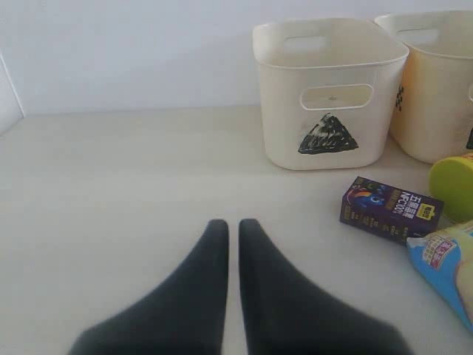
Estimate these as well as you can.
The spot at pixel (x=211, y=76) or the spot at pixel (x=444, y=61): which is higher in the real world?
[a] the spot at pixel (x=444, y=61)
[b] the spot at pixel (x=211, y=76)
a
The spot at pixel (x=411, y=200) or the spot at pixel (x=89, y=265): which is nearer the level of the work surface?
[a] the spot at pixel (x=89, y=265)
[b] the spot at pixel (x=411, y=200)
a
